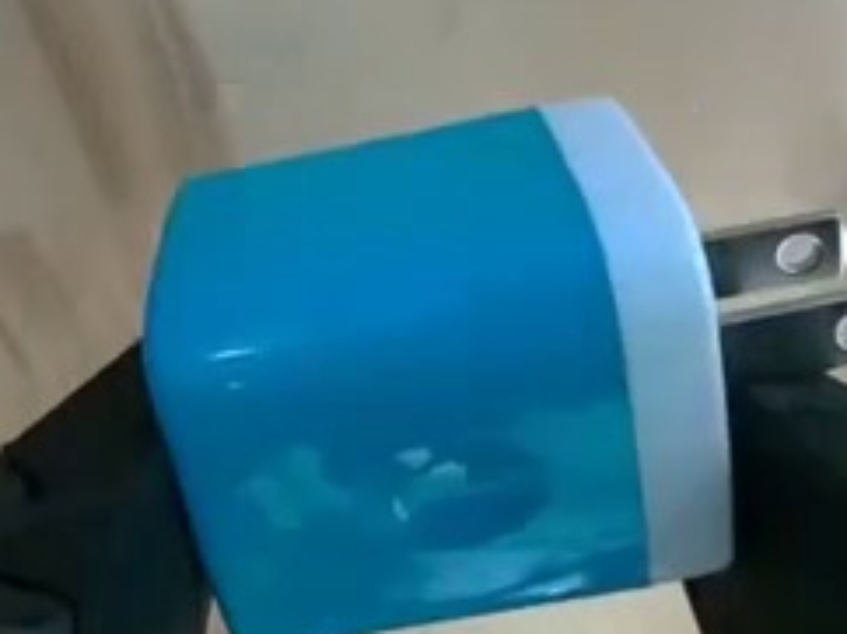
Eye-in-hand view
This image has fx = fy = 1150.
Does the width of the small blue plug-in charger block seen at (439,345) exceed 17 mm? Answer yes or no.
Yes

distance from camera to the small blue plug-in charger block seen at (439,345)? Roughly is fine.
81 mm

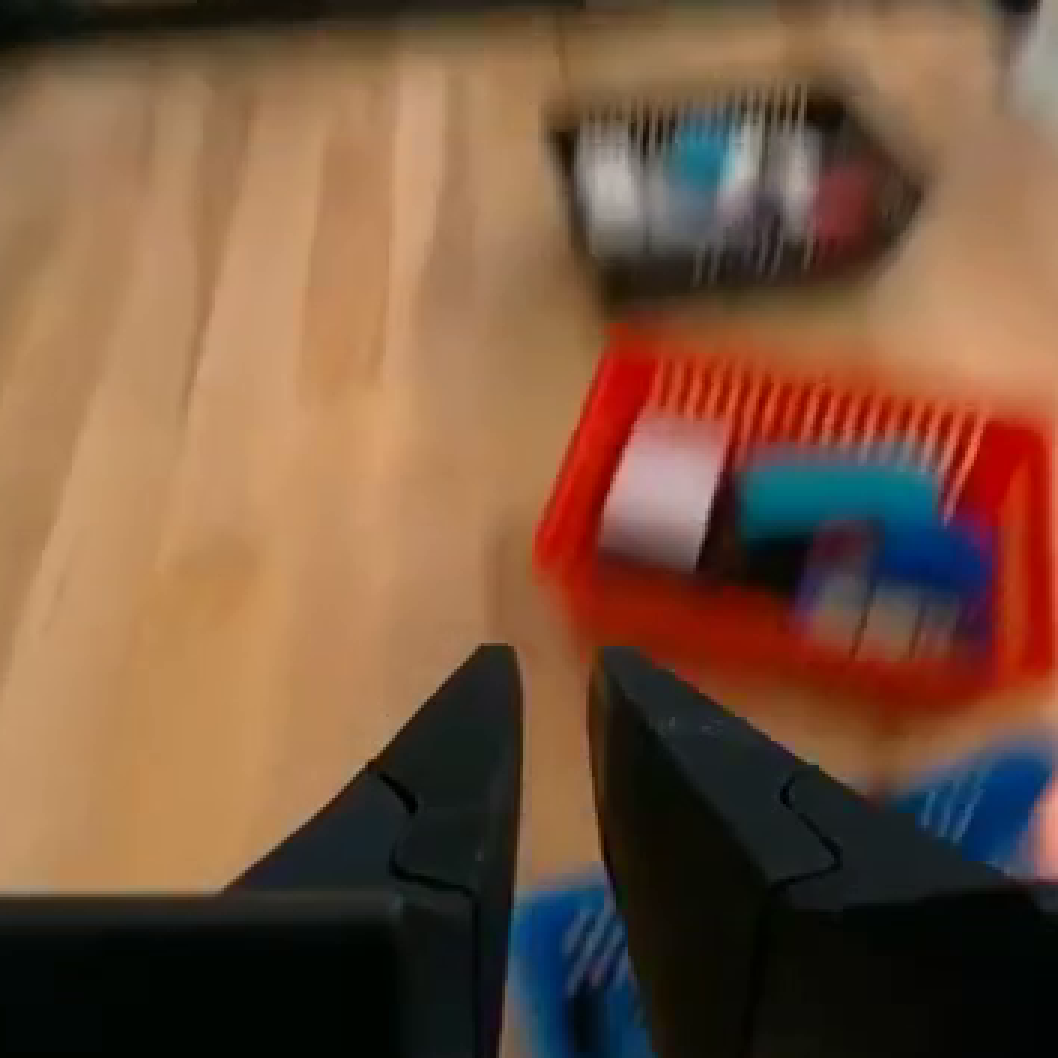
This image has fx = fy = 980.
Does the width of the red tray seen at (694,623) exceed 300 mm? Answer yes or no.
No

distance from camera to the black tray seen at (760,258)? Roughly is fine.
420 mm

